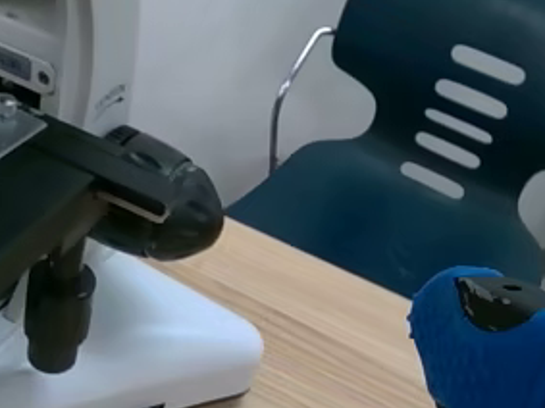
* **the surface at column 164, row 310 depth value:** 39.5 centimeters.
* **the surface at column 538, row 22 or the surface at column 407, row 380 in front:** The surface at column 407, row 380.
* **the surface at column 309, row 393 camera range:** 44.7 centimeters.
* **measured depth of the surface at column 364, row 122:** 137.6 centimeters.
